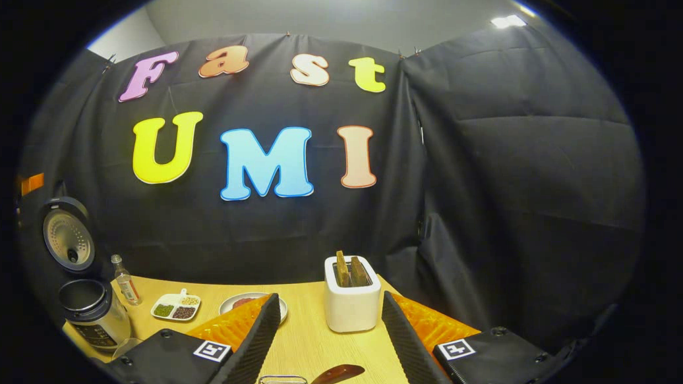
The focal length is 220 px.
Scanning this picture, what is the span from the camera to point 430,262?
2.722 ft

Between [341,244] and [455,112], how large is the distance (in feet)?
2.759

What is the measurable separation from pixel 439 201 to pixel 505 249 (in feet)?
1.312

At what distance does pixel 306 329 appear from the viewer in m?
0.418

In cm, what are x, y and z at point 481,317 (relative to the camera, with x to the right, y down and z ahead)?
(55.0, 52.2, 52.8)

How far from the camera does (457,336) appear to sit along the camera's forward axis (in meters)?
0.068

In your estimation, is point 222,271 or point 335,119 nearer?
point 222,271

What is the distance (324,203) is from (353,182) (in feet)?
0.547

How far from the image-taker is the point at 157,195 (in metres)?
0.596

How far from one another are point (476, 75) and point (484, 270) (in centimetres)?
89.5

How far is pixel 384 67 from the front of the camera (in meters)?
1.033

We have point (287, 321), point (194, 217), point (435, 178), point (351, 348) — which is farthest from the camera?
point (435, 178)

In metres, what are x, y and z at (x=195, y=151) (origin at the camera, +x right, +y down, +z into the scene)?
(-0.562, -0.195, 0.668)

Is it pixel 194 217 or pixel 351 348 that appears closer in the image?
pixel 351 348

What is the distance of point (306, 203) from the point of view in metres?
0.850

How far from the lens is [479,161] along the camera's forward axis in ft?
2.215

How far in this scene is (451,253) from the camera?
0.765 meters

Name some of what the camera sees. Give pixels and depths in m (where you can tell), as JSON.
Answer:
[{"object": "plate", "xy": [283, 311]}, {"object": "wooden spoon", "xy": [341, 374]}, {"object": "small bottle", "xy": [126, 283]}, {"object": "wooden table", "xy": [329, 349], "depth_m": 0.345}, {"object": "white toaster", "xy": [352, 296], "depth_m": 0.393}, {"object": "open cooker", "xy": [88, 306]}]
